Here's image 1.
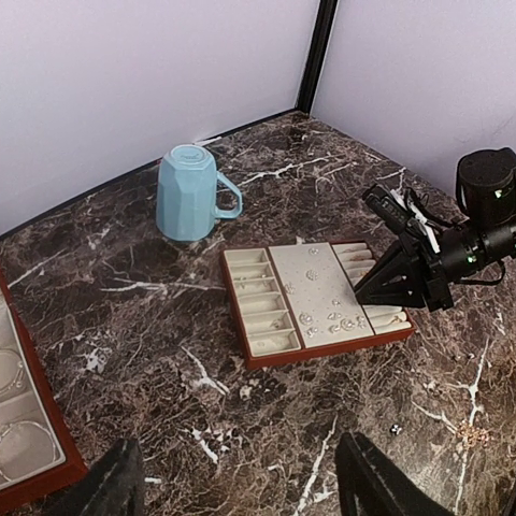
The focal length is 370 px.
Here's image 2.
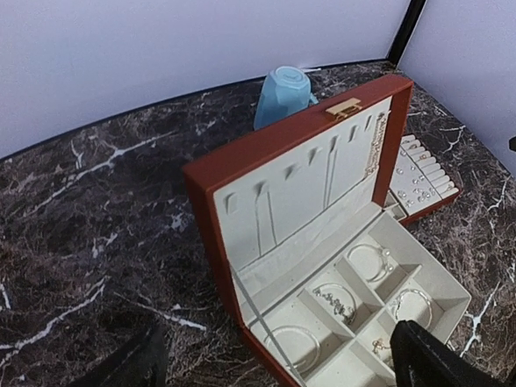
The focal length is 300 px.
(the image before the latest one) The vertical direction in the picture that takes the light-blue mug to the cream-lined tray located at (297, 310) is down.
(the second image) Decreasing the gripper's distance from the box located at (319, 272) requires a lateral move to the right.
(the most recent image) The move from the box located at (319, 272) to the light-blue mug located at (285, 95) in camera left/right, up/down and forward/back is 1.2 in left, 8.6 in up and 4.8 in forward.
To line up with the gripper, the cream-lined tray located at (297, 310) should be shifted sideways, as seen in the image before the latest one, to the left.
